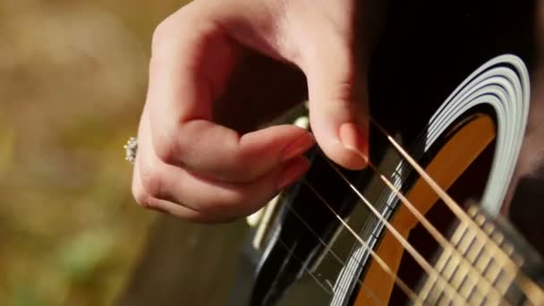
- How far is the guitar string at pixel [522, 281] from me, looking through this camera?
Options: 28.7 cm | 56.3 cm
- 28.7 cm
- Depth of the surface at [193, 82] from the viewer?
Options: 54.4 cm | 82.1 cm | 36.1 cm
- 36.1 cm
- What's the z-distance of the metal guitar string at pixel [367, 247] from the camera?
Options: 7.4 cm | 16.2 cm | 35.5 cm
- 35.5 cm
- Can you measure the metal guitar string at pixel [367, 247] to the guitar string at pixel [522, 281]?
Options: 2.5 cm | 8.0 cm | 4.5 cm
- 8.0 cm
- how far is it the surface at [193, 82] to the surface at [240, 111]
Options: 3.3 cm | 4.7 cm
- 4.7 cm
